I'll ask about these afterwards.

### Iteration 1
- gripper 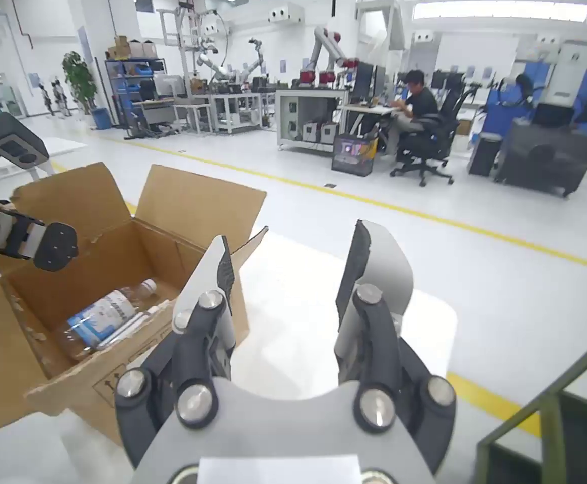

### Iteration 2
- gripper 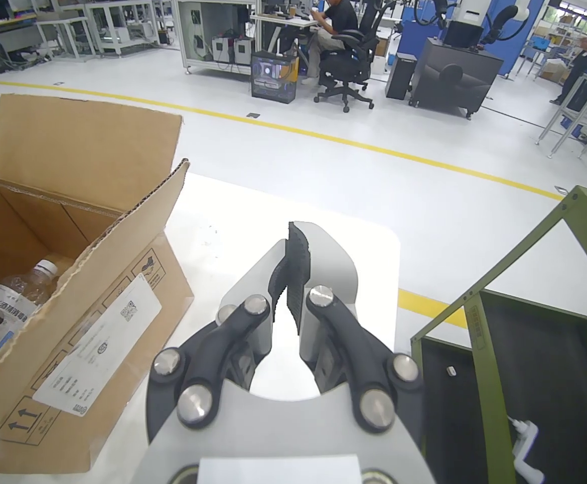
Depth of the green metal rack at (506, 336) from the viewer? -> The green metal rack at (506, 336) lies at roughly 22.6 inches from the camera.
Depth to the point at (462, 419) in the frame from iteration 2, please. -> In camera coordinates, the point at (462, 419) in the frame from iteration 2 has a depth of 27.7 inches.
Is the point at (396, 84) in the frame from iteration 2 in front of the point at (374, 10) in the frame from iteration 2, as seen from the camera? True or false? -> false
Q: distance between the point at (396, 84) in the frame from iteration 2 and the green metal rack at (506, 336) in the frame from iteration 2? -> The Euclidean distance from the point at (396, 84) in the frame from iteration 2 to the green metal rack at (506, 336) in the frame from iteration 2 measures 134.6 inches.
